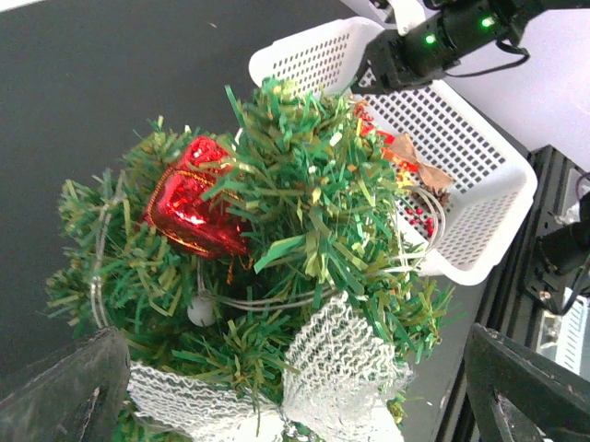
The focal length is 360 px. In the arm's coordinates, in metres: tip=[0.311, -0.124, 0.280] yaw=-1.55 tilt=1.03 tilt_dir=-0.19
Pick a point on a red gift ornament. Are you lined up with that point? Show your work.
Red gift ornament: pixel (201, 226)
Where the gripper would land if it went straight down: (265, 369)
Error right in the image ≈ -0.029 m
Error up in the image ≈ 0.042 m
Image right, in the arm's axes = (cos(yaw), sin(yaw)) = (cos(-1.55), sin(-1.55)) = (0.021, -1.000)
Image up, in the arm's axes = (-sin(yaw), cos(yaw)) = (1.000, 0.021)
Move = error right × image right + error up × image up = -0.029 × (0.021, -1.000) + 0.042 × (1.000, 0.021) = (0.041, 0.030) m
New position = tip + move = (0.311, -0.124) + (0.041, 0.030) = (0.352, -0.094) m
Distance to move = √(0.041² + 0.030²) = 0.051 m
Lined up (within 0.02 m)? 0.051 ≥ 0.02, so no
